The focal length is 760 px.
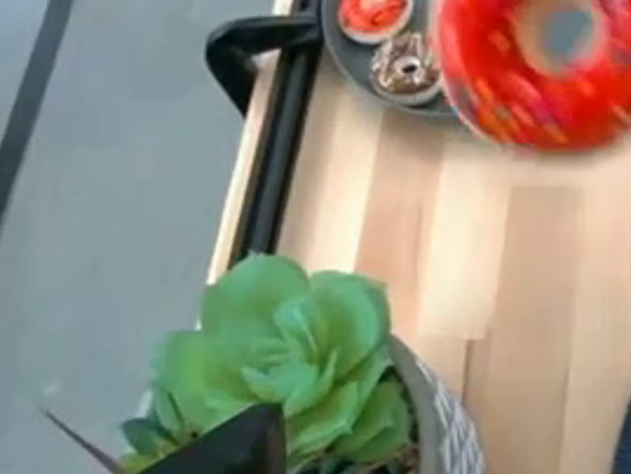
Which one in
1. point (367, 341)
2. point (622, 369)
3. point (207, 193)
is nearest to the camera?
point (367, 341)

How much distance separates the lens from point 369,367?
0.877 feet

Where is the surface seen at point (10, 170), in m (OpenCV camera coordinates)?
(-0.686, -0.146, 1.876)

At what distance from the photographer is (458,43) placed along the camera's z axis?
0.458ft

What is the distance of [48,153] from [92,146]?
0.116 metres

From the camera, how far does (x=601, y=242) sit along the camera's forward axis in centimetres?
40.8

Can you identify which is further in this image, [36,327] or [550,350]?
[36,327]

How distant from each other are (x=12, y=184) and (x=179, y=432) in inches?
67.07

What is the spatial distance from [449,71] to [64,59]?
1.957 meters

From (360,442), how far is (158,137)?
5.140 ft

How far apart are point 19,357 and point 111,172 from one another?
43.7cm

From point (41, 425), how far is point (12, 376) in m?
0.138

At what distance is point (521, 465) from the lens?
375 mm

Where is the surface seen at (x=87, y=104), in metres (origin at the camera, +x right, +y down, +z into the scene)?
(-0.511, -0.298, 1.873)

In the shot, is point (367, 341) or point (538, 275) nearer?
point (367, 341)

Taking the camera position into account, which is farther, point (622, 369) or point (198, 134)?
point (198, 134)

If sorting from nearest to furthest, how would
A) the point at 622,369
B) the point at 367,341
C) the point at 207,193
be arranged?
1. the point at 367,341
2. the point at 622,369
3. the point at 207,193

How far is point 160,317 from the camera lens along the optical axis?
1.557m

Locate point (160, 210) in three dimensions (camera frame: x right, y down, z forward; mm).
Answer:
(-316, -52, 1668)

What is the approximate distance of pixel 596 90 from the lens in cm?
13.2

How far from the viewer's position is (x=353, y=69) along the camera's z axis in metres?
0.498

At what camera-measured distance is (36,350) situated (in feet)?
5.374

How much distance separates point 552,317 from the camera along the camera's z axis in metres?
0.401
